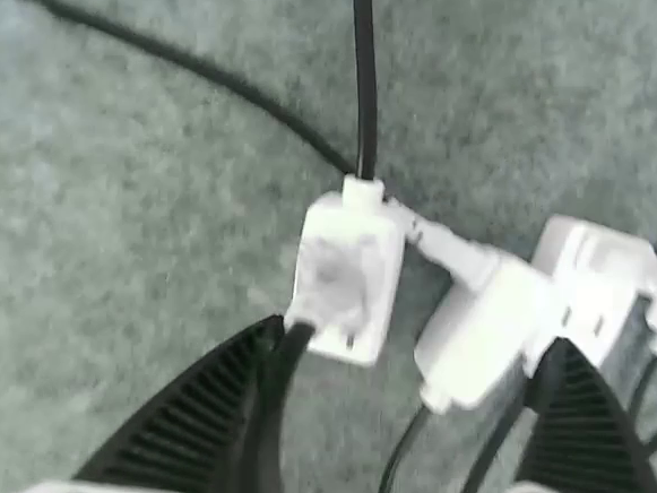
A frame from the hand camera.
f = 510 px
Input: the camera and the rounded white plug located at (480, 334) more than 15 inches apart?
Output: no
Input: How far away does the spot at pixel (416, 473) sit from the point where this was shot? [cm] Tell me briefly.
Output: The spot at pixel (416, 473) has a depth from the camera of 19.8 centimeters.
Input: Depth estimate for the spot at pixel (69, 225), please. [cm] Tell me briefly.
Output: The spot at pixel (69, 225) has a depth from the camera of 17.3 centimeters.
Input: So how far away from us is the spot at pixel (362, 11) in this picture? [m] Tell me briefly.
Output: In this image, the depth of the spot at pixel (362, 11) is roughly 0.163 meters.
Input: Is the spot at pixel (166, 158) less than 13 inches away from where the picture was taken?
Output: yes
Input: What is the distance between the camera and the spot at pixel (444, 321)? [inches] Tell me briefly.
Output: From the viewpoint of this photo, the spot at pixel (444, 321) is 6.9 inches away.
